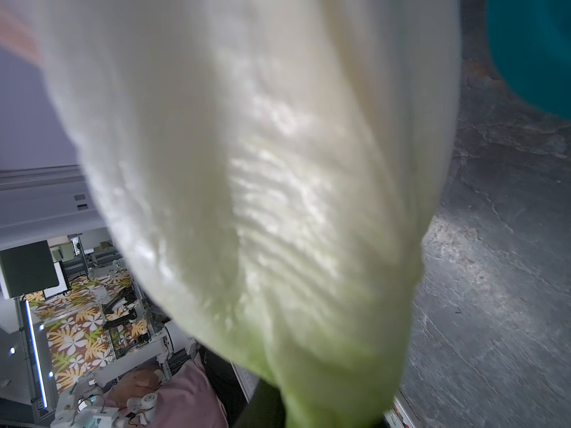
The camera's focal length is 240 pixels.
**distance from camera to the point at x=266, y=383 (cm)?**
6.8 cm

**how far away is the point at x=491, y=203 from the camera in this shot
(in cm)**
15.7 cm

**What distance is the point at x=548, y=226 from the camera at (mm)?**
136 mm

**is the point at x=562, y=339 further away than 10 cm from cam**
Yes

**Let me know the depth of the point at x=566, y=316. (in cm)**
14.0 cm

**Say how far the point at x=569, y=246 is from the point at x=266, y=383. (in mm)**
191 mm

